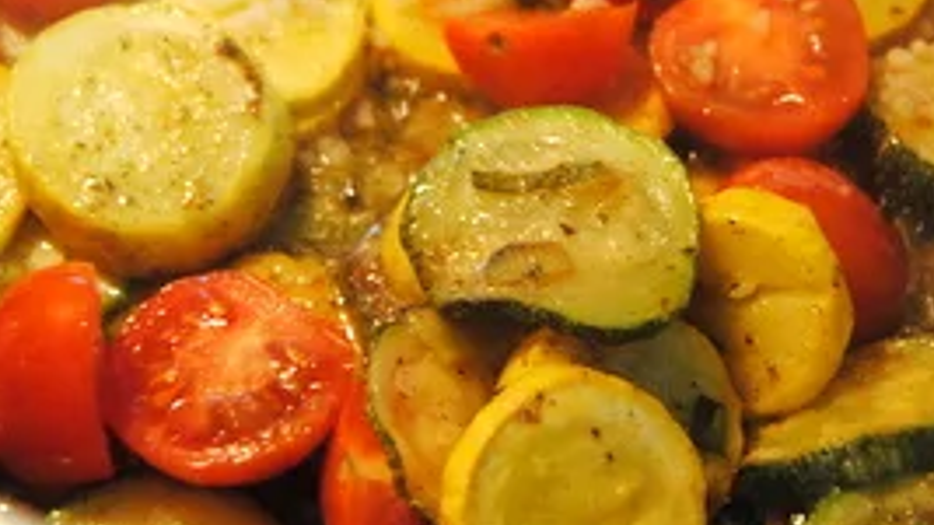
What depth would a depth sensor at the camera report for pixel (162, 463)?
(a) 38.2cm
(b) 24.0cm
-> (a)
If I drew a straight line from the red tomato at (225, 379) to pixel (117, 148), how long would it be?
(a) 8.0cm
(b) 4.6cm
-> (b)
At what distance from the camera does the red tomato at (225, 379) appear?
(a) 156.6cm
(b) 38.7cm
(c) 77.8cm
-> (b)
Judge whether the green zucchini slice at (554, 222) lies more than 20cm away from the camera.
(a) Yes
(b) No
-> (a)
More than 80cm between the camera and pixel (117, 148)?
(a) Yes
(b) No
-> (b)
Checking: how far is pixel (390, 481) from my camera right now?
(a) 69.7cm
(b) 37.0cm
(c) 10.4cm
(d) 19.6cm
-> (b)
